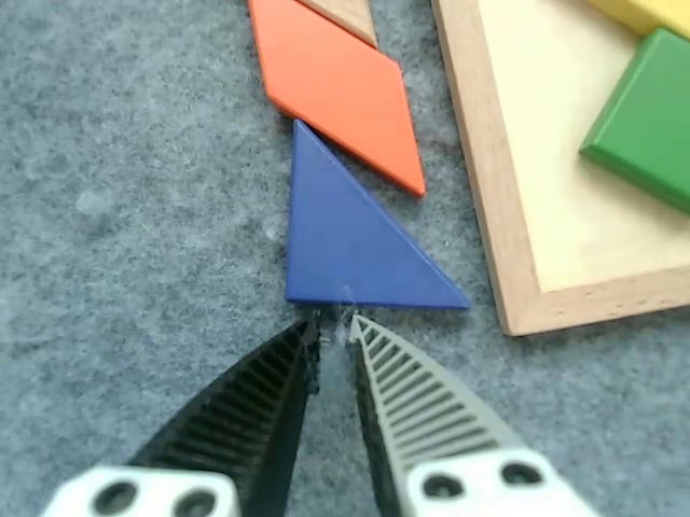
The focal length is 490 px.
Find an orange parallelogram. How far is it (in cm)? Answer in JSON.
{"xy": [327, 80], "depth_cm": 12.6}
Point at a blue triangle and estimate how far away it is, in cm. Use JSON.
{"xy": [350, 255], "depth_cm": 12.3}
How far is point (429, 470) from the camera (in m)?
0.074
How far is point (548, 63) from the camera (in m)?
0.129
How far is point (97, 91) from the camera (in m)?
0.138
